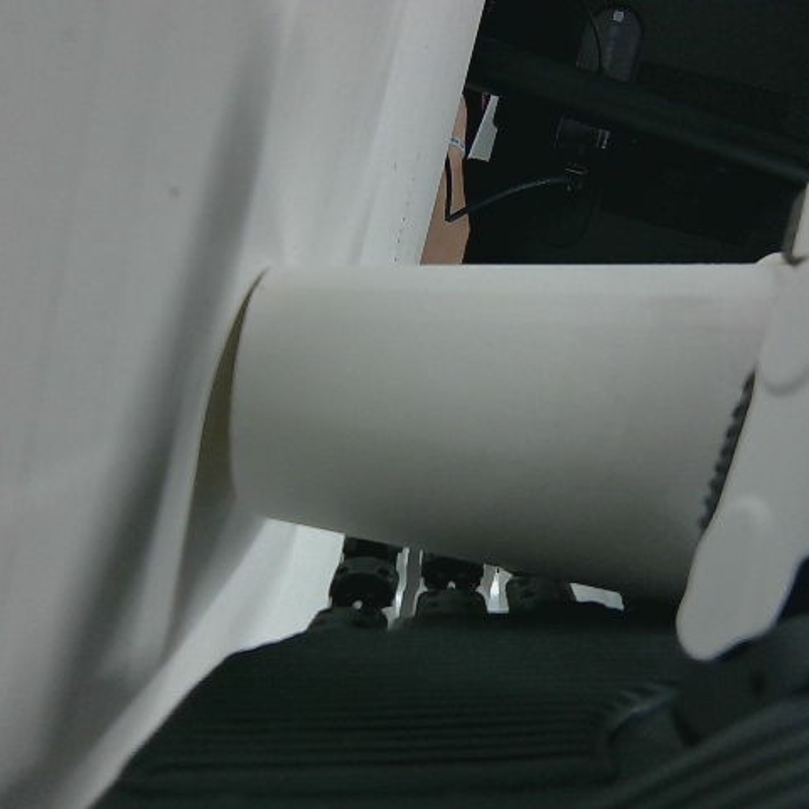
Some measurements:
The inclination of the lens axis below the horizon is 4 deg.
